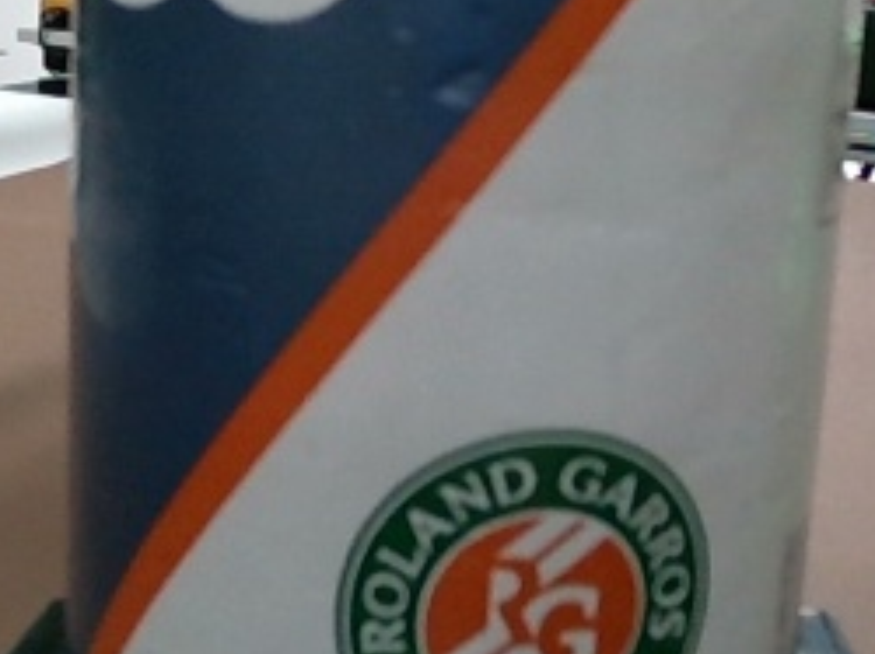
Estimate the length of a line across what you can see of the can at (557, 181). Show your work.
Real size ≈ 6.3 cm
Edge pixels: (75, 181), (838, 181)
Apparent size = 838 - 75 = 763 px
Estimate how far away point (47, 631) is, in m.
0.145
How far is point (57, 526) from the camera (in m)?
0.373
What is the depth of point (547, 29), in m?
0.095
